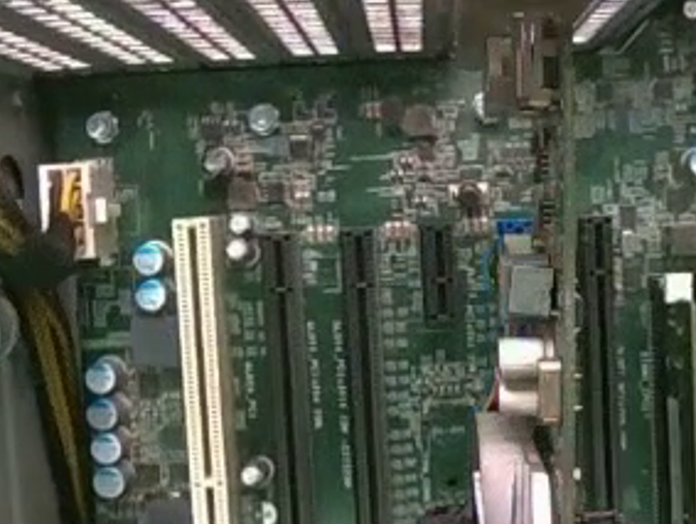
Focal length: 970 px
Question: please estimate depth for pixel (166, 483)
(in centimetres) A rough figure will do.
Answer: 26 centimetres

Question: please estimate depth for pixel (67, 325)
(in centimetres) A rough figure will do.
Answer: 25 centimetres

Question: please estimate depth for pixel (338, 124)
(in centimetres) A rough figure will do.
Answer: 26 centimetres

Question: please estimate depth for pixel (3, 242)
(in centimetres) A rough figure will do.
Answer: 20 centimetres

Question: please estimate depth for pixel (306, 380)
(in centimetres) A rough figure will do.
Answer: 26 centimetres

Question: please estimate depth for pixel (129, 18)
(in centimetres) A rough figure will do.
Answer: 19 centimetres

